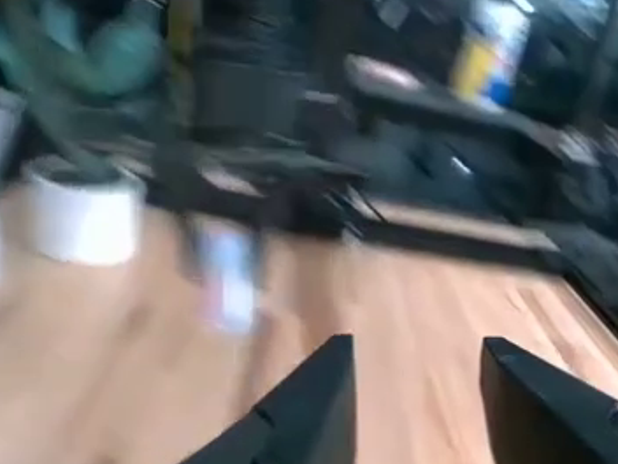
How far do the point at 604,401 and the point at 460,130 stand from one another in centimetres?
122.7

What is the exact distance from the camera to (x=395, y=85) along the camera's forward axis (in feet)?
4.297

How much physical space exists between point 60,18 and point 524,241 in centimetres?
66.5

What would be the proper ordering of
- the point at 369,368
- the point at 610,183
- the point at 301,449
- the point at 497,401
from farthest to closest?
1. the point at 610,183
2. the point at 369,368
3. the point at 497,401
4. the point at 301,449

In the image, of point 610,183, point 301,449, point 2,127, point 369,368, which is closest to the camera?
point 301,449

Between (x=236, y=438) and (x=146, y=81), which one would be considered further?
(x=146, y=81)

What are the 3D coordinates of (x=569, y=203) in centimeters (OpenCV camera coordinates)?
(169.3, -19.0, 352.9)

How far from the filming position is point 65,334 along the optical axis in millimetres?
454

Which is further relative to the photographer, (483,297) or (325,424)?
(483,297)

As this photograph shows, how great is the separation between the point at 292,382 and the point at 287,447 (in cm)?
1.9

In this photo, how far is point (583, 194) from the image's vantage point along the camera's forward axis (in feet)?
11.295

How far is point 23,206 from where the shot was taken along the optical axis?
668 mm

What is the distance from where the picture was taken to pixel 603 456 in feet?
0.187

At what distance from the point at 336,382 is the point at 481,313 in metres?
0.567

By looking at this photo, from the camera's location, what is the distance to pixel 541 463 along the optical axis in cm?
7.2

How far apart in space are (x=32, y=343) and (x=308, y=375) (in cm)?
41.1

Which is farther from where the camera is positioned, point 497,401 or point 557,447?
point 497,401

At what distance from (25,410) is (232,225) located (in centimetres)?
39.9

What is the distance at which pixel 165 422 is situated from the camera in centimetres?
38.0

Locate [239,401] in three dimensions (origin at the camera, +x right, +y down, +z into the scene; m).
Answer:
(-0.049, 0.122, 0.412)

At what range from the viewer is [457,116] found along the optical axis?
1.221m

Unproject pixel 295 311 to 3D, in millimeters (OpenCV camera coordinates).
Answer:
(-11, 77, 549)

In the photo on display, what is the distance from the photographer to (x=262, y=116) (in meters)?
0.329
